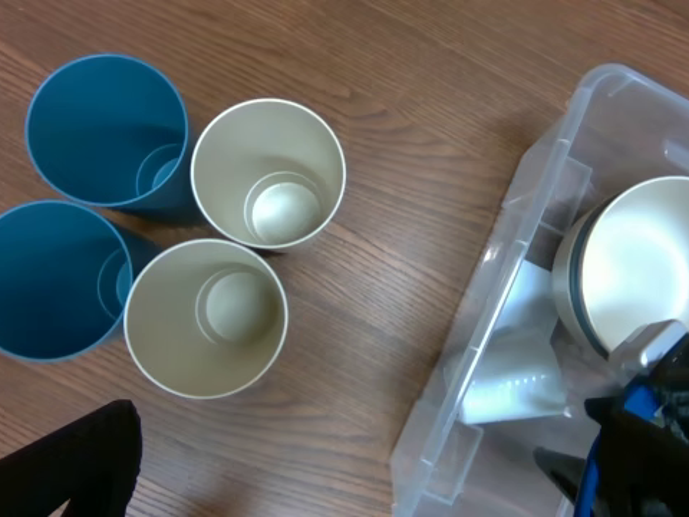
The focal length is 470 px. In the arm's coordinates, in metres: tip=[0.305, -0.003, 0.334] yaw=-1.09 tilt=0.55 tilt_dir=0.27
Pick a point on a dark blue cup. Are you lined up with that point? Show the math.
Dark blue cup: at (105, 124)
Spot straight below the gripper: (323, 326)
Error right in the image ≈ -0.161 m
Error up in the image ≈ 0.146 m
Image right, in the arm's axes = (cos(yaw), sin(yaw)) = (cos(-1.09), sin(-1.09)) = (0.462, -0.887)
Image up, in the arm's axes = (-sin(yaw), cos(yaw)) = (0.887, 0.462)
Move = error right * image right + error up * image up = -0.161 * (0.462, -0.887) + 0.146 * (0.887, 0.462) = (0.055, 0.210) m
Target = tip + move = (0.305, -0.003) + (0.055, 0.210) = (0.360, 0.207) m
Distance to move = sqrt(0.055^2 + 0.210^2) = 0.217 m
Lined up (within 0.02 m)? 0.217 >= 0.02, so no
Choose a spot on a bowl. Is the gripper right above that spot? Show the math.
Bowl: at (663, 257)
Spot straight below the gripper: (323, 326)
Error right in the image ≈ 0.321 m
Error up in the image ≈ 0.069 m
Image right, in the arm's axes = (cos(yaw), sin(yaw)) = (cos(-1.09), sin(-1.09)) = (0.462, -0.887)
Image up, in the arm's axes = (-sin(yaw), cos(yaw)) = (0.887, 0.462)
Move = error right * image right + error up * image up = 0.321 * (0.462, -0.887) + 0.069 * (0.887, 0.462) = (0.210, -0.253) m
Target = tip + move = (0.305, -0.003) + (0.210, -0.253) = (0.515, -0.256) m
Distance to move = sqrt(0.210^2 + (-0.253)^2) = 0.329 m
Lined up (within 0.02 m)? 0.329 >= 0.02, so no
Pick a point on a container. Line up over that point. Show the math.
Container: at (632, 135)
Spot straight below the gripper: (323, 326)
Error right in the image ≈ 0.254 m
Error up in the image ≈ 0.167 m
Image right, in the arm's axes = (cos(yaw), sin(yaw)) = (cos(-1.09), sin(-1.09)) = (0.462, -0.887)
Image up, in the arm's axes = (-sin(yaw), cos(yaw)) = (0.887, 0.462)
Move = error right * image right + error up * image up = 0.254 * (0.462, -0.887) + 0.167 * (0.887, 0.462) = (0.265, -0.148) m
Target = tip + move = (0.305, -0.003) + (0.265, -0.148) = (0.570, -0.151) m
Distance to move = sqrt(0.265^2 + (-0.148)^2) = 0.304 m
Already lined up (within 0.02 m)? 0.304 >= 0.02, so no
